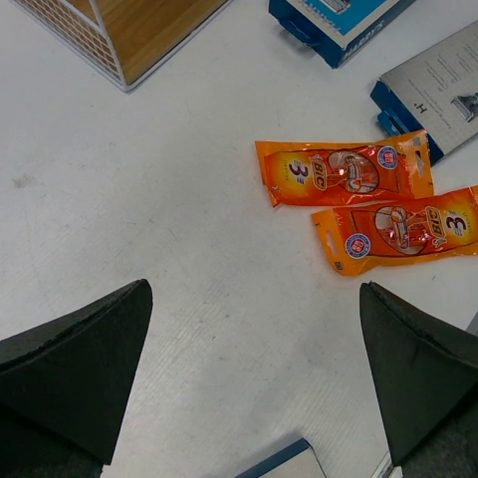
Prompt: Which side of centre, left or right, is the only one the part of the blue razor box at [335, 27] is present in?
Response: right

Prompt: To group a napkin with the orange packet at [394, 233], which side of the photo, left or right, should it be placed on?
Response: right

